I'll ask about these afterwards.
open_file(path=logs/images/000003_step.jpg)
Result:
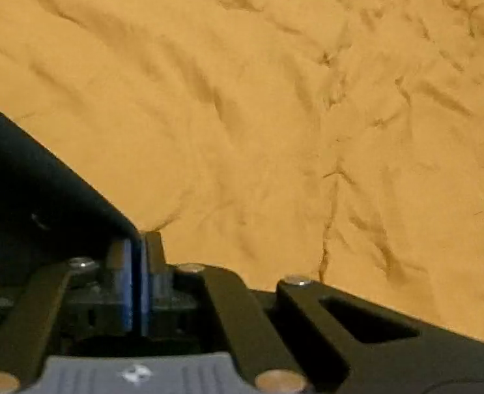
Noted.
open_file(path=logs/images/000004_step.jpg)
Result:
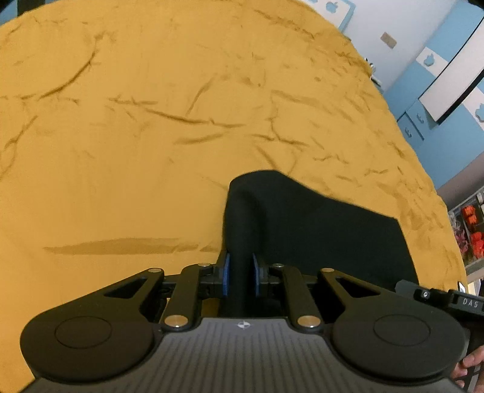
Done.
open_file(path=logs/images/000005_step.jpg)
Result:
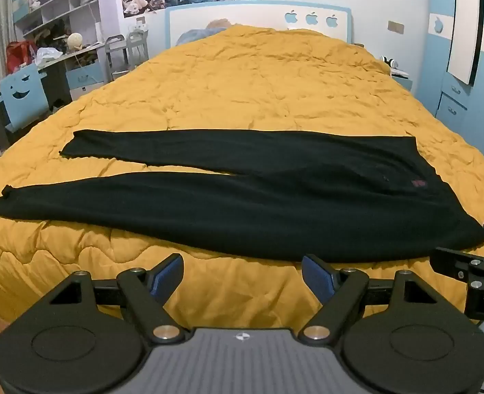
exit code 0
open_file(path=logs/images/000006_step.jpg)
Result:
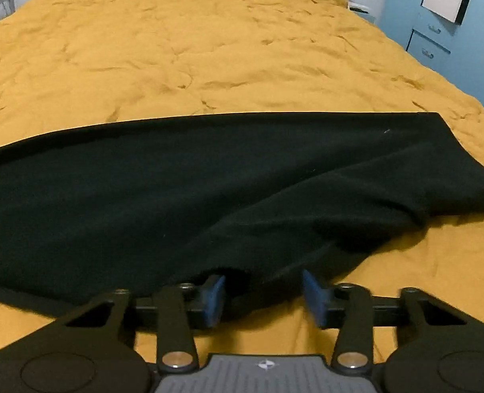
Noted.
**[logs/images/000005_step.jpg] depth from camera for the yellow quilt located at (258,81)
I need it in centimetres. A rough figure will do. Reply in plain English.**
89cm, roughly.

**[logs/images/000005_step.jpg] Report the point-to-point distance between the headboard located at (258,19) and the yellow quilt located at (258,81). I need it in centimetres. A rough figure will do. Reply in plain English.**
That's roughly 122cm.

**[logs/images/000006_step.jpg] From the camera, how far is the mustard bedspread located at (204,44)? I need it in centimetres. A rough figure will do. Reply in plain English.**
About 50cm from the camera.

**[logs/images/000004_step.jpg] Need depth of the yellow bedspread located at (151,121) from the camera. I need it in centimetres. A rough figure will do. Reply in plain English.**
It's roughly 24cm from the lens.

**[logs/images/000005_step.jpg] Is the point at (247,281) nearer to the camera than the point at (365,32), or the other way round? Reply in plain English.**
The point at (247,281), I think.

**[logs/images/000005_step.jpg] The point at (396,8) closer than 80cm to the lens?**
No.

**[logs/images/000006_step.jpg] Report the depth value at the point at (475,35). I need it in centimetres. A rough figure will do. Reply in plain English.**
About 96cm.

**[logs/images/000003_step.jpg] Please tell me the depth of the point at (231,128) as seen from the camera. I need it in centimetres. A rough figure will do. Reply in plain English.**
Depth: 39cm.

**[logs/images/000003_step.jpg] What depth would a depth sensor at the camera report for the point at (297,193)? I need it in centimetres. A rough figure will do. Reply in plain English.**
About 39cm.

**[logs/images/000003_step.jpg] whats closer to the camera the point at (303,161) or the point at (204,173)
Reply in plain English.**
It's the point at (204,173).

